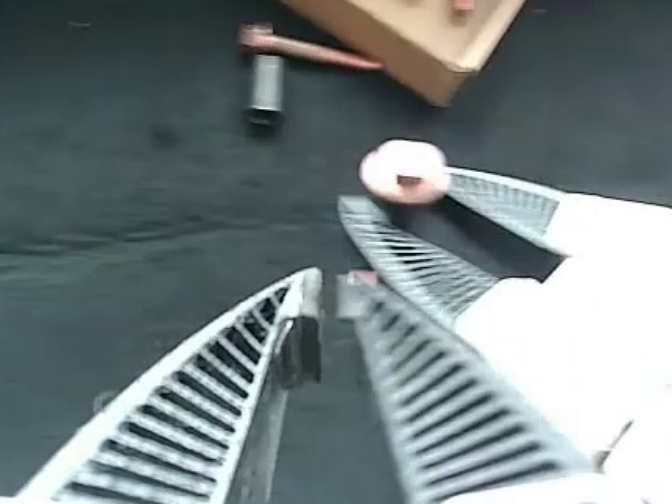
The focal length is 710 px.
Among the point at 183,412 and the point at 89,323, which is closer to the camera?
the point at 183,412

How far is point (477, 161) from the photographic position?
1.336ft

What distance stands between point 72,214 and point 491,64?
10.38 inches

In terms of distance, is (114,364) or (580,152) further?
(580,152)

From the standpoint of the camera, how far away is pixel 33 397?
30.1cm

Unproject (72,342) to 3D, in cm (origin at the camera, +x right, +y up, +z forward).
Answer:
(-11.1, -3.8, 31.2)

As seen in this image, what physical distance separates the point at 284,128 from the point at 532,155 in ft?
0.502

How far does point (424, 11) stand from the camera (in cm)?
42.6

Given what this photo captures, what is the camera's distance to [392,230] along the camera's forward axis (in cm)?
36.8

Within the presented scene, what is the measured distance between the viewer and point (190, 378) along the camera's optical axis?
0.343 feet

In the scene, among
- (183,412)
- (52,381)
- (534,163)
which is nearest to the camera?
(183,412)

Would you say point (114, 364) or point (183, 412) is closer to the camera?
point (183, 412)

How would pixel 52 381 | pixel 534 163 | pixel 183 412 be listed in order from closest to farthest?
pixel 183 412, pixel 52 381, pixel 534 163

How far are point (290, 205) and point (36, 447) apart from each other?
0.155 meters

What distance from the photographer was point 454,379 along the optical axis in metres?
0.104

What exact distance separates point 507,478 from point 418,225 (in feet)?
0.961

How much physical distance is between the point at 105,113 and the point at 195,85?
0.159ft

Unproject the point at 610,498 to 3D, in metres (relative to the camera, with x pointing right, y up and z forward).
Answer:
(0.031, -0.028, 0.080)

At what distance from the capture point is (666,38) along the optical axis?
0.492m

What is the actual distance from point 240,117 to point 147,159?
0.054 meters

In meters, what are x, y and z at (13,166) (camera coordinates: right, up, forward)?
(-0.148, 0.040, 0.333)

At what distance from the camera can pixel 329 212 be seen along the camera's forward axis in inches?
14.49

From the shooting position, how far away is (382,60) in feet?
1.317
